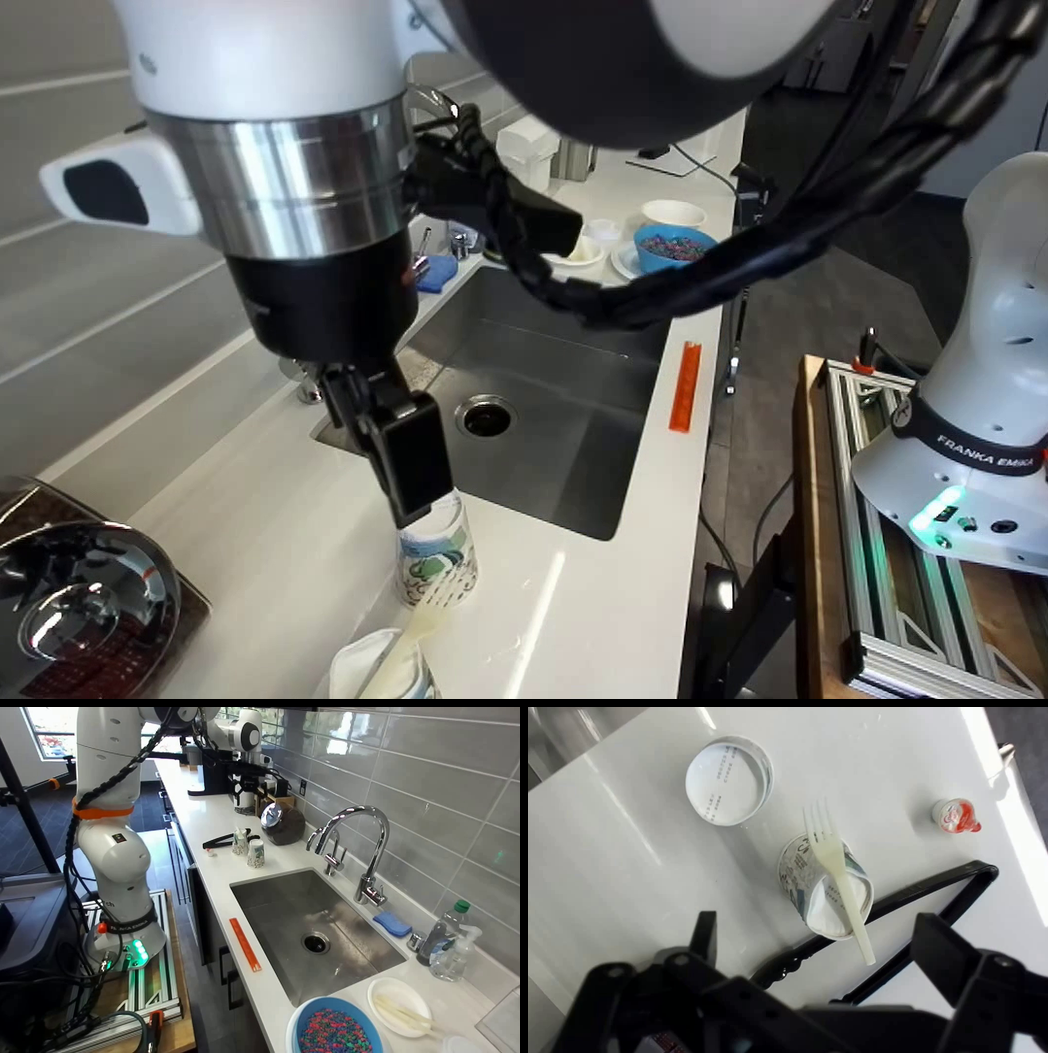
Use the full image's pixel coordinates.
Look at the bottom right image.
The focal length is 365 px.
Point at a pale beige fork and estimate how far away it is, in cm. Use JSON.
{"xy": [847, 898], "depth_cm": 30.0}
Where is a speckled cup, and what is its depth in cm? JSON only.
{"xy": [797, 873], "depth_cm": 34.5}
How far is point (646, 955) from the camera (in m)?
0.451
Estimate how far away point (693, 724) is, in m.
0.366
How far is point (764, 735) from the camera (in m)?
0.368
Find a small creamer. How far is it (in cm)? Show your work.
Pixel: (956, 815)
Edge pixels: (955, 798), (957, 833)
Apparent span = sqrt((957 - 955)^2 + (833 - 798)^2) = 35 px
Actual span: about 3.5 cm
Distance from the camera = focal length * actual span / apparent span = 365 * 3.5 / 35 = 36.5 cm
